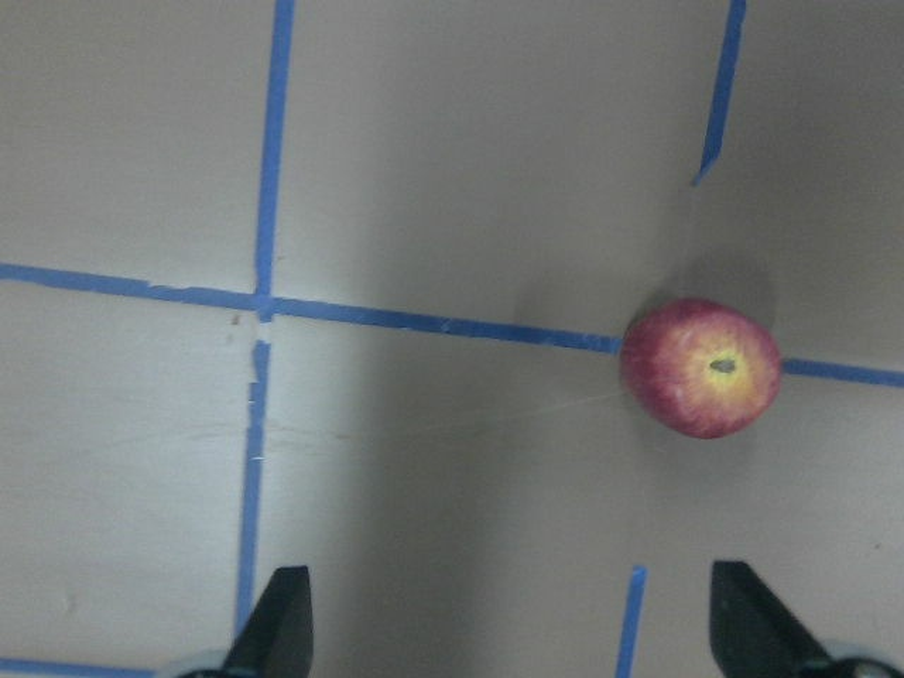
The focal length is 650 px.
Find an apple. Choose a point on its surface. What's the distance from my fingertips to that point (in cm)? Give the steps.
Where the fingertips would meet: at (506, 576), depth ≈ 16.0 cm
Apple: at (701, 366), depth ≈ 33.0 cm
Forward = object depth - fingertip depth = 33.0 - 16.0 = 17.0 cm
Right of the fingertips ≈ 11.1 cm
Down from the fingertips ≈ -4.5 cm
Total distance = √(forward² + right² + down²) = √(17.0² + 11.1² + (-4.5)²) = 20.8 cm
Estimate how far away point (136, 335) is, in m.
0.370
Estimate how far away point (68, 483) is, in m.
0.380
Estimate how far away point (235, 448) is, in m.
0.383
